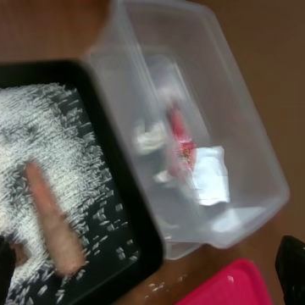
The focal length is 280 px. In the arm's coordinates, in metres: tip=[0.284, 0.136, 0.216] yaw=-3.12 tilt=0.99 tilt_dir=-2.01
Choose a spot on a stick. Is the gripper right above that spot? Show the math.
Stick: pixel (53, 222)
Where the gripper would land: (14, 259)
Gap right in the picture: about 0.026 m
Gap up in the picture: about 0.035 m
Picture right, in the arm's axes = (cos(yaw), sin(yaw)) = (cos(-3.12), sin(-3.12)) = (-1.000, -0.022)
Picture up, in the arm's axes = (-sin(yaw), cos(yaw)) = (0.022, -1.000)
Move = gap right * picture right + gap up * picture up = 0.026 * (-1.000, -0.022) + 0.035 * (0.022, -1.000) = (-0.025, -0.036) m
Target = tip + move = (0.284, 0.136) + (-0.025, -0.036) = (0.259, 0.100) m
Length of the move = sqrt((-0.025)^2 + (-0.036)^2) = 0.044 m
Lined up (within 0.02 m)? 0.044 >= 0.02, so no
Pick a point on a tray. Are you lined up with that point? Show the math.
Tray: pixel (100, 112)
Where the gripper would land: (14, 259)
Gap right in the picture: about 0.068 m
Gap up in the picture: about 0.179 m
Picture right, in the arm's axes = (cos(yaw), sin(yaw)) = (cos(-3.12), sin(-3.12)) = (-1.000, -0.022)
Picture up, in the arm's axes = (-sin(yaw), cos(yaw)) = (0.022, -1.000)
Move = gap right * picture right + gap up * picture up = 0.068 * (-1.000, -0.022) + 0.179 * (0.022, -1.000) = (-0.064, -0.180) m
Target = tip + move = (0.284, 0.136) + (-0.064, -0.180) = (0.220, -0.044) m
Length of the move = sqrt((-0.064)^2 + (-0.180)^2) = 0.191 m
Lined up (within 0.02 m)? 0.191 >= 0.02, so no
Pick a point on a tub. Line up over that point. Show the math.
Tub: pixel (246, 144)
Where the gripper would land: (14, 259)
Gap right in the picture: about 0.290 m
Gap up in the picture: about 0.171 m
Picture right, in the arm's axes = (cos(yaw), sin(yaw)) = (cos(-3.12), sin(-3.12)) = (-1.000, -0.022)
Picture up, in the arm's axes = (-sin(yaw), cos(yaw)) = (0.022, -1.000)
Move = gap right * picture right + gap up * picture up = 0.290 * (-1.000, -0.022) + 0.171 * (0.022, -1.000) = (-0.286, -0.177) m
Target = tip + move = (0.284, 0.136) + (-0.286, -0.177) = (-0.002, -0.041) m
Length of the move = sqrt((-0.286)^2 + (-0.177)^2) = 0.336 m
Lined up to begin with (within 0.02 m)? 0.336 >= 0.02, so no
